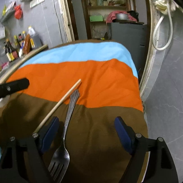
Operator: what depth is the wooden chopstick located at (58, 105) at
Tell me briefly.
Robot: Its depth is about 14.3 centimeters.
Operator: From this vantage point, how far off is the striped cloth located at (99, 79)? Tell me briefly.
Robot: Roughly 19.5 centimeters.
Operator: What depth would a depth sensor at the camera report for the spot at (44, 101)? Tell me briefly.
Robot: 15.9 centimeters or so.
